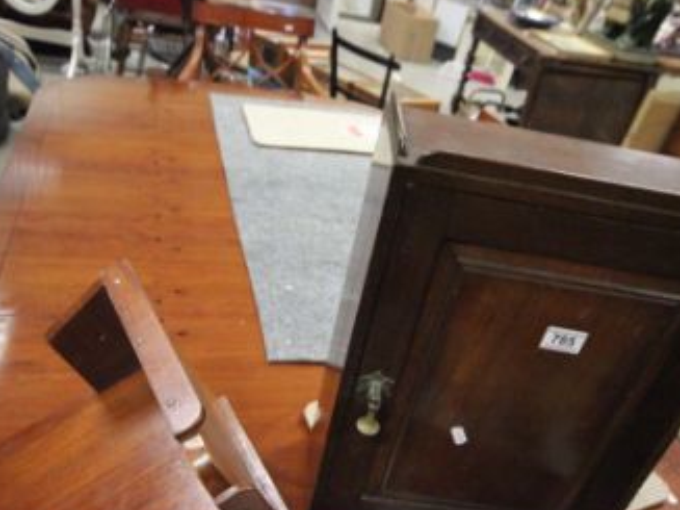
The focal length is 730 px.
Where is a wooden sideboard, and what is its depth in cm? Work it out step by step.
Position in the image: (562, 82)
Endpoints: (473, 42), (635, 113)
Apparent size = √((635 − 473)² + (113 − 42)²) = 177 px
True size ≈ 64.4 cm
Distance = focal length × true size ÷ apparent size = 730 × 64.4 ÷ 177 = 265.6 cm
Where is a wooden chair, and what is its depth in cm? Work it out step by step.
Position in the image: (244, 42)
Endpoints: (194, 44), (312, 34)
Apparent size = √((312 − 194)² + (44 − 34)²) = 118 px
True size ≈ 39.5 cm
Distance = focal length × true size ÷ apparent size = 730 × 39.5 ÷ 118 = 244.4 cm
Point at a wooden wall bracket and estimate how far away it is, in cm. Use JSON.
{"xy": [136, 454], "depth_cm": 75.1}
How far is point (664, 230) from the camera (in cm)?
66.7
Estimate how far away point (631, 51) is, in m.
2.594
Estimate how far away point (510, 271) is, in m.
0.691
